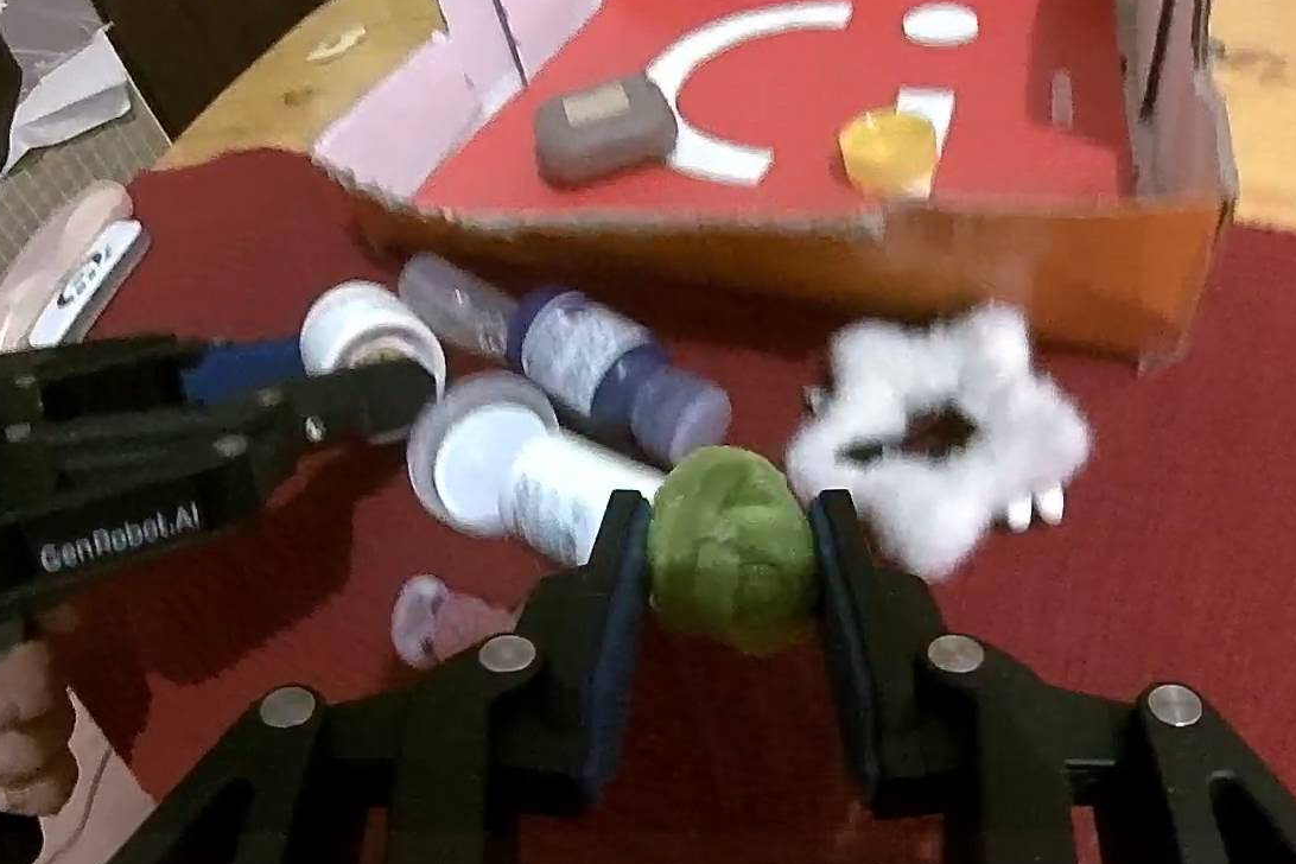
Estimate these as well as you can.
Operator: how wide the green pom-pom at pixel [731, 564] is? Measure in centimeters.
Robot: 2.5 cm
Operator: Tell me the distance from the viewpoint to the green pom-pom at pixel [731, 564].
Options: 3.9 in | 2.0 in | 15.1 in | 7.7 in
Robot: 3.9 in
